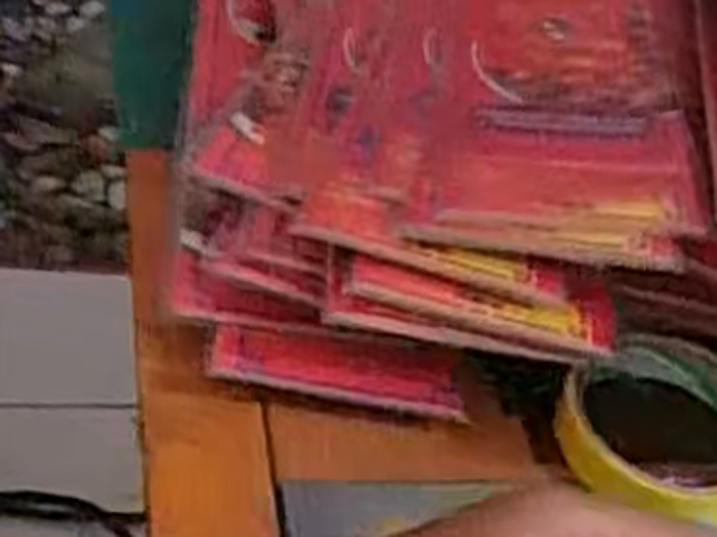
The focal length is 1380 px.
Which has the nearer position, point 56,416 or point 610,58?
point 610,58

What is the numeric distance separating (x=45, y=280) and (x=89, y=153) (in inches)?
9.94

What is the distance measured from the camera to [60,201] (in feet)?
6.505

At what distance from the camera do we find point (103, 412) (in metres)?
1.732

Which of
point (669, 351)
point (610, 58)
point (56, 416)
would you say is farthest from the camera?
point (56, 416)

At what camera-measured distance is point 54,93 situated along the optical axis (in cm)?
207.1

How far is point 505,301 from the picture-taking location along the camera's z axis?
55.6cm

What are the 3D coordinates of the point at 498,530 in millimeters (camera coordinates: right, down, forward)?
(43, 81, 429)

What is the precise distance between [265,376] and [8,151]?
158.6 cm

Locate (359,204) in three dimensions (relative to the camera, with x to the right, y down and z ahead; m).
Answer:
(0.000, -0.027, 0.588)

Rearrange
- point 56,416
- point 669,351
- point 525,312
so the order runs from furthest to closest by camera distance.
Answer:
point 56,416
point 669,351
point 525,312

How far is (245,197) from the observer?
601mm

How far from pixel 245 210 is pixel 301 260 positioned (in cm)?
5.0

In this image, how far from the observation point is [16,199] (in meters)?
1.971

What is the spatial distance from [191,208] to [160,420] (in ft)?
0.331

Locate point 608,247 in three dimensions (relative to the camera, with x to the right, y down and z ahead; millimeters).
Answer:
(100, -9, 563)

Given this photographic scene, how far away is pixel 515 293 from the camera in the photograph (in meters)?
0.555

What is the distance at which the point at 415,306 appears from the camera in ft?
1.833

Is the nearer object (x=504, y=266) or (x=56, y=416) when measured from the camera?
(x=504, y=266)

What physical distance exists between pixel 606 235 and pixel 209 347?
6.77 inches

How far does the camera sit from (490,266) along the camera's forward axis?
22.16 inches

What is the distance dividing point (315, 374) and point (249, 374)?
0.091ft
